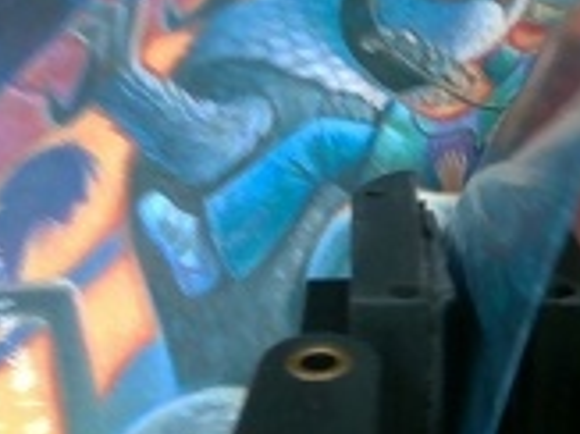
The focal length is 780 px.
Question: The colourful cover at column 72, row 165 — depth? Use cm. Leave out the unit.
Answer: 15.0

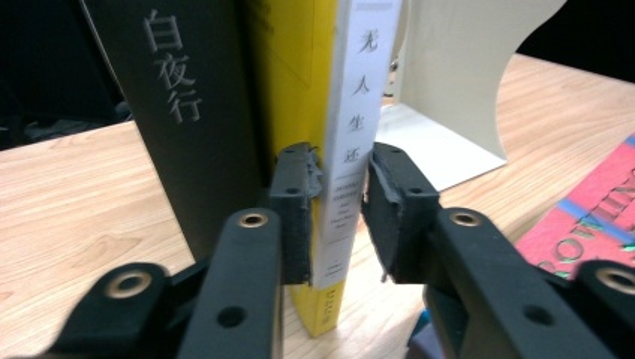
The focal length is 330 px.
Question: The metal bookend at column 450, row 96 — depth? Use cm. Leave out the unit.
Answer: 29.1

